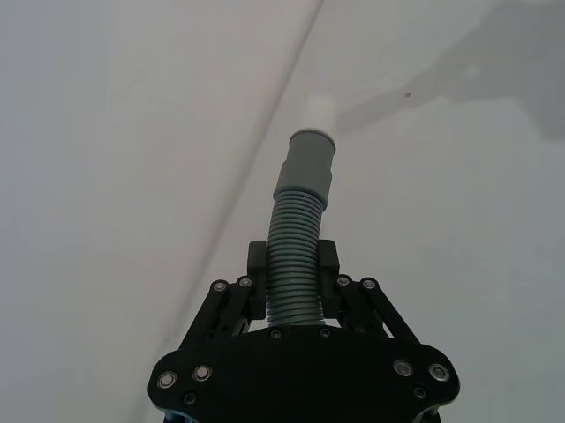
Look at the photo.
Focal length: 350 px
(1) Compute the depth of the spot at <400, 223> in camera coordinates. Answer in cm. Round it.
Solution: The spot at <400, 223> appears at a camera distance of 24cm.
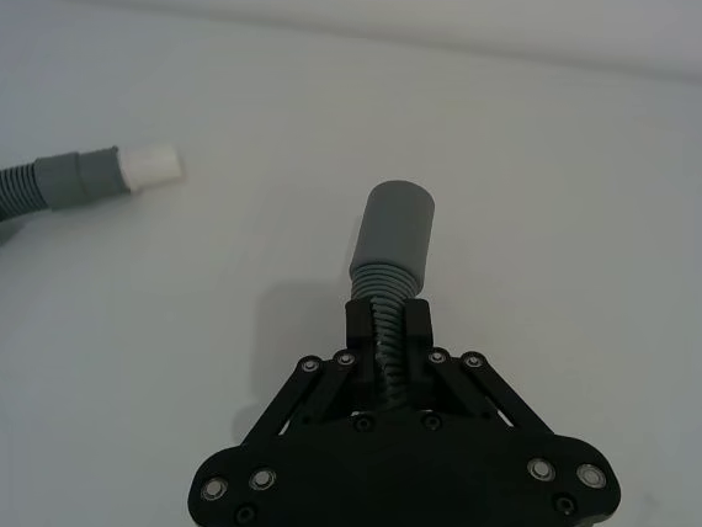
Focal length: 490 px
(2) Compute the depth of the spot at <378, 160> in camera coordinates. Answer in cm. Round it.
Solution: The spot at <378, 160> appears at a camera distance of 23cm.
